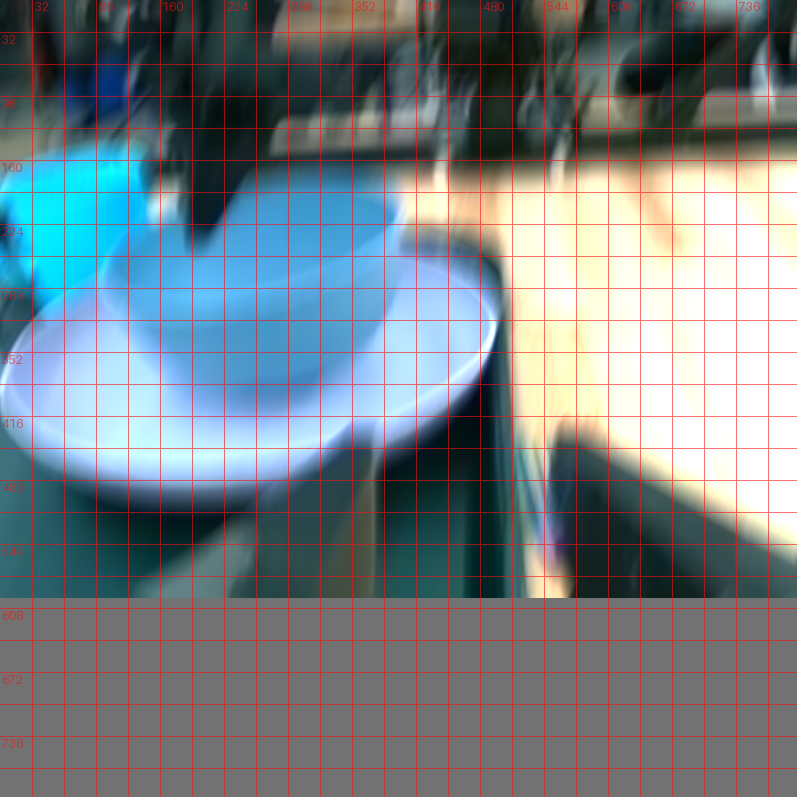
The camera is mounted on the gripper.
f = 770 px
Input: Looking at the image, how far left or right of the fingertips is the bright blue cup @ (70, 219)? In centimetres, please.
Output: 21.4 left
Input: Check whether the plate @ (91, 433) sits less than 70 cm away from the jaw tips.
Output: Yes.
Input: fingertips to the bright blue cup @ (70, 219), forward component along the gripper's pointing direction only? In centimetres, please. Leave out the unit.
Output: 36.3
